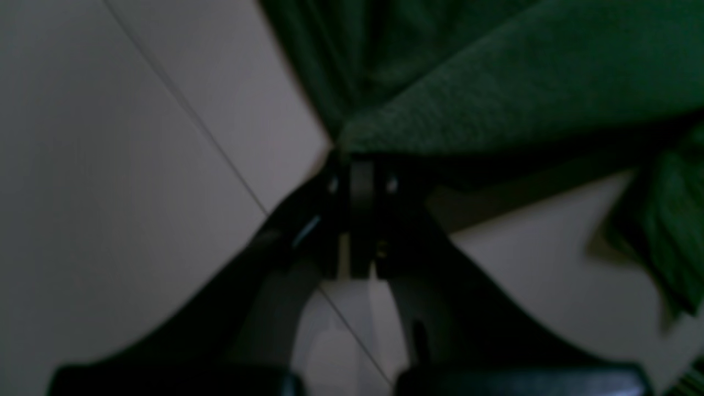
**Not the pixel distance, the real one: how far is the spot at [142, 243] from the spot at [509, 127]?**
Approx. 19.4 centimetres

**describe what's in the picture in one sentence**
a dark gripper is up against some dark green fabric above a pale greyish surface with a thin line running across it, in dim light.

**If I'm looking through this camera, how far away is the spot at [400, 31]?**
Approx. 14.0 centimetres

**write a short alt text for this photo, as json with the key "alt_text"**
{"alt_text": "a dark gripper holding green fabric over a pale surface with a thin seam"}

**What's the straight distance from the spot at [400, 31] over to the cloth @ [495, 99]?**
Approx. 5.6 centimetres

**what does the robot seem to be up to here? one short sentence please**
it seems to be handling a piece of cloth, maybe to fold or move it.

**Give me the range from the camera to the cloth @ [495, 99].**
Approx. 14.4 centimetres

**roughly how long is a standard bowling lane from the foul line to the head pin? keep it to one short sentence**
it's 60 feet, or about 18.3 metres.

